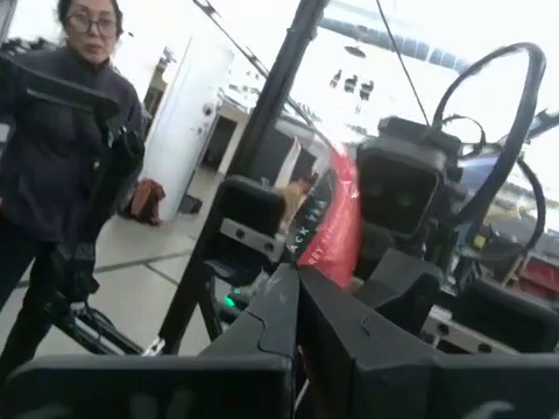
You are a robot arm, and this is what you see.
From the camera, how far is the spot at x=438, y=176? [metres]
0.21 metres.
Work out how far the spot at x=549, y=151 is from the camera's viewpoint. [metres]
4.33 metres.
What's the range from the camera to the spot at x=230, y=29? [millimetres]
4401 millimetres.
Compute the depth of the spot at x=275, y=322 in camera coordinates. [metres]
0.07 metres.
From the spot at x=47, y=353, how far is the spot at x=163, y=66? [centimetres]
342 centimetres.
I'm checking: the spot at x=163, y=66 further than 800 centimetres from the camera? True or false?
False.
